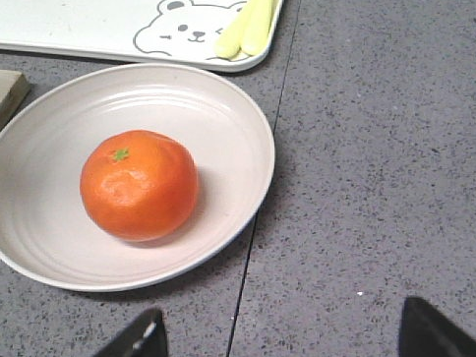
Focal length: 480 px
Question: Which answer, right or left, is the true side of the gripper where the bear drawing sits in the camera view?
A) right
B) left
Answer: B

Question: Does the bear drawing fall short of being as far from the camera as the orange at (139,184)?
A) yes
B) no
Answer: B

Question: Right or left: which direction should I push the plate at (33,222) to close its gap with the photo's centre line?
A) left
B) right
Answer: B

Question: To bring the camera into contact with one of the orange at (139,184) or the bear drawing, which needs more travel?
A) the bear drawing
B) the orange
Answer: A

